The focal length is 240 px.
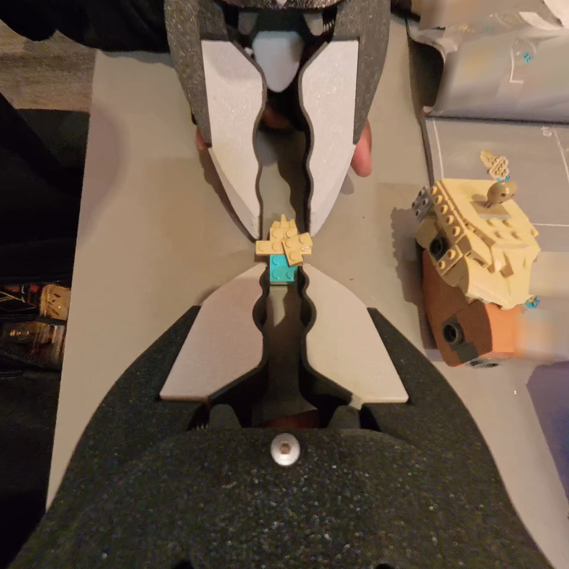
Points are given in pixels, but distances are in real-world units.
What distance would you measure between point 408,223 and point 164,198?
0.583 ft

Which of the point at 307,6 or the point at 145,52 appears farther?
the point at 145,52

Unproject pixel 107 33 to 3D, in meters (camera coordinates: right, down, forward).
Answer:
(-0.142, -0.201, 0.192)

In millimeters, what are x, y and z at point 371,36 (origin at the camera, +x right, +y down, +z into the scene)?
(39, -112, 108)

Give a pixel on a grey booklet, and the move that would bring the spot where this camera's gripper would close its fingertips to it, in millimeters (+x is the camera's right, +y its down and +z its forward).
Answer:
[492,138], offset (165, -106, 46)

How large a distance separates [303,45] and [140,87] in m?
0.154

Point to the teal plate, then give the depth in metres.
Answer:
[281,271], 0.137 metres

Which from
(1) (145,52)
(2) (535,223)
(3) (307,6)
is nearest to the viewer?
(3) (307,6)

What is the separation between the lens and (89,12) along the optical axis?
178 millimetres

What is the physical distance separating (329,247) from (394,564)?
14.7 centimetres

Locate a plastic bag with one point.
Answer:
(492, 61)

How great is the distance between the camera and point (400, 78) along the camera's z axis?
21.1 cm

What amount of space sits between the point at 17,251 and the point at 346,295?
0.688 feet

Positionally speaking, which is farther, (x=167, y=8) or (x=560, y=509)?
(x=560, y=509)

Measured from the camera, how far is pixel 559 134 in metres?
0.192

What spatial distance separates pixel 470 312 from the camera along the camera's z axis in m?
0.120

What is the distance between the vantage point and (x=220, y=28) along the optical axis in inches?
4.06

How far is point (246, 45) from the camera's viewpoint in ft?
0.374

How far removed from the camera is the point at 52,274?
0.176m

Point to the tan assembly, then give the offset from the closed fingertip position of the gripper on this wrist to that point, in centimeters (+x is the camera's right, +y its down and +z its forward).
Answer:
(286, 244), offset (0.1, -1.3, -0.8)

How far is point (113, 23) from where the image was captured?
0.184 m
